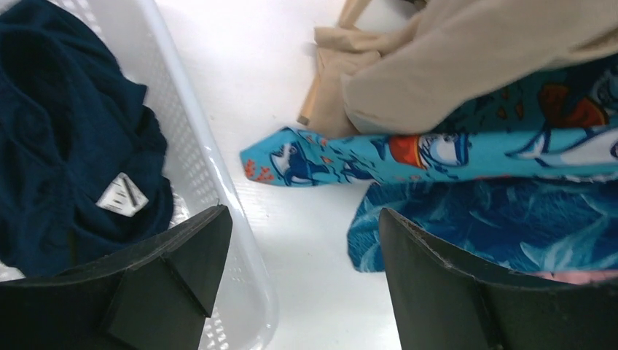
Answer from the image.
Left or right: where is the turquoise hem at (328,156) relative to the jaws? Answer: Right.
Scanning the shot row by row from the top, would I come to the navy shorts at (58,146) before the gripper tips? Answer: Yes.
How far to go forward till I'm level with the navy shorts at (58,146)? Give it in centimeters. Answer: It's 7.9 centimeters.
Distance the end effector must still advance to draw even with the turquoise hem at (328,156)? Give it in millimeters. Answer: Something like 158 millimeters.
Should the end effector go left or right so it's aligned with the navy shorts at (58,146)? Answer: Left, as far as I can tell.
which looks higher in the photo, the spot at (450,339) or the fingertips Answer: In the photo, the fingertips appear higher than the spot at (450,339).
